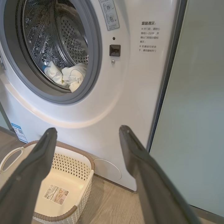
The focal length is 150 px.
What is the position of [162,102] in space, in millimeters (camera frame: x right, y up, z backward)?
(97, 18, -318)

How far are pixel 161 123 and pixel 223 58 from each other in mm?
155

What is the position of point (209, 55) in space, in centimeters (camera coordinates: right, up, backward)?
(14.4, 8.4, -24.8)

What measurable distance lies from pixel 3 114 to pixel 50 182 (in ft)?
1.24

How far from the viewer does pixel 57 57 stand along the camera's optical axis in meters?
0.50

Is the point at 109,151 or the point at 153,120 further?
the point at 109,151

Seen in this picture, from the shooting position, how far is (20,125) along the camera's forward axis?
0.61 meters

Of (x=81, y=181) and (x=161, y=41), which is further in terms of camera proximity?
(x=81, y=181)

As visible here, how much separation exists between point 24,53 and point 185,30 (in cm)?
45.3

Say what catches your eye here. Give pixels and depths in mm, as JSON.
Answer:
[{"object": "basket", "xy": [77, 154], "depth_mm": 522}, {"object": "clothes", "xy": [69, 75], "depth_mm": 478}, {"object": "washing machine", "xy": [108, 103], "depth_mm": 381}]

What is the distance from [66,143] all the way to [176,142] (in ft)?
1.17

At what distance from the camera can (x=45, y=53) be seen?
0.49 meters

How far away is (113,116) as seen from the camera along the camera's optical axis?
382 millimetres

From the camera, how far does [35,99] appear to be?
0.49 metres

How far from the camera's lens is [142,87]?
312 millimetres

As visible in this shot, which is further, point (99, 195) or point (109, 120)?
point (99, 195)

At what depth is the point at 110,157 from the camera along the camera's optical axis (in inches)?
18.97

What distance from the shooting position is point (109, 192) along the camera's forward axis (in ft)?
1.84
